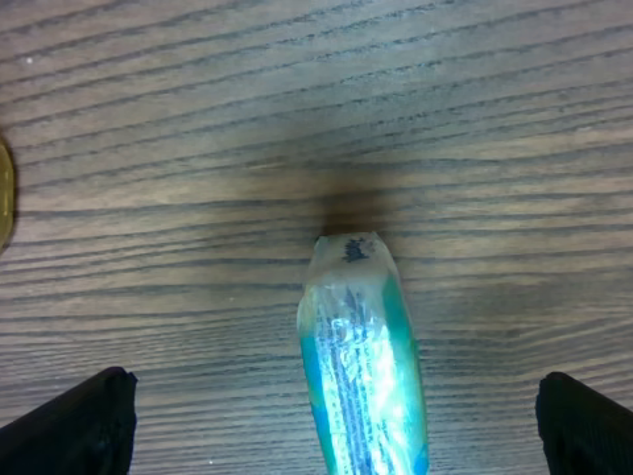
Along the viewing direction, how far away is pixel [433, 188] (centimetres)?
15.3 cm from the camera.
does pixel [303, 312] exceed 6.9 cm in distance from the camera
yes
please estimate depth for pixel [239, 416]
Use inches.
Depth: 6.9 in.
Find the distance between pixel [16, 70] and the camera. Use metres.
It's roughly 0.155 m from the lens.
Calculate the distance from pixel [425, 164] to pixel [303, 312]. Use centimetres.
7.4 cm
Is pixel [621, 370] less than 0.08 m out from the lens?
no
